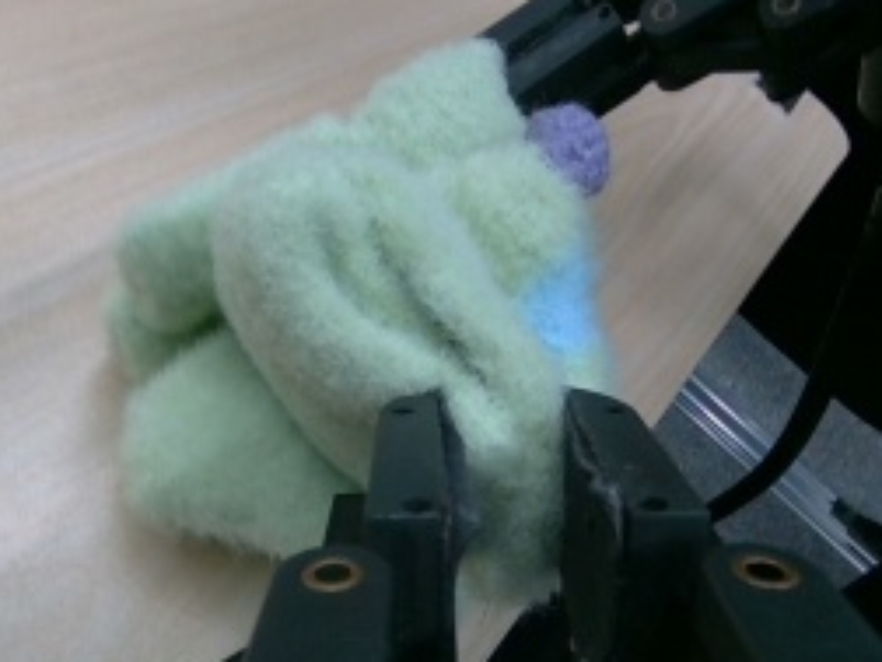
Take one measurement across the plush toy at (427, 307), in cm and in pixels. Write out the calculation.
Real size ≈ 7.2 cm
Opposite edges: (121, 251), (603, 340)
Size in the image = sqrt((603 - 121)^2 + (340 - 251)^2) = 490 px
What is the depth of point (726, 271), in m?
0.26
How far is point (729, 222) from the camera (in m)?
0.28
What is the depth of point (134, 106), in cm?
18.5
